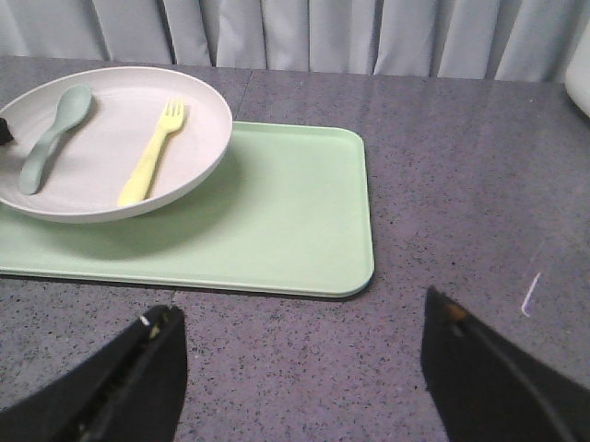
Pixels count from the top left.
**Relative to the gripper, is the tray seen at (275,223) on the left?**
Yes

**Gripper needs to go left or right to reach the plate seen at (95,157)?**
Left

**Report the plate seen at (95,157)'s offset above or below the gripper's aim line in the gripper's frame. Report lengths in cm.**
Down by 4.6 centimetres

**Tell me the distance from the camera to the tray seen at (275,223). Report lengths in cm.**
~43.5 centimetres

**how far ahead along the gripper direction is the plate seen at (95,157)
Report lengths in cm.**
~37.4 centimetres

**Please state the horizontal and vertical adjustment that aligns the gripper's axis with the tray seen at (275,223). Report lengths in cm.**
Left by 2.2 centimetres and down by 9.4 centimetres

